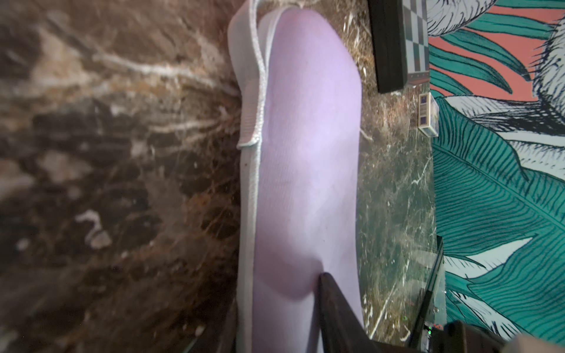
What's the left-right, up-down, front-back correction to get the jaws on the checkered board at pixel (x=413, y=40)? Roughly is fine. right by 17 cm; up by 11 cm; forward by 22 cm
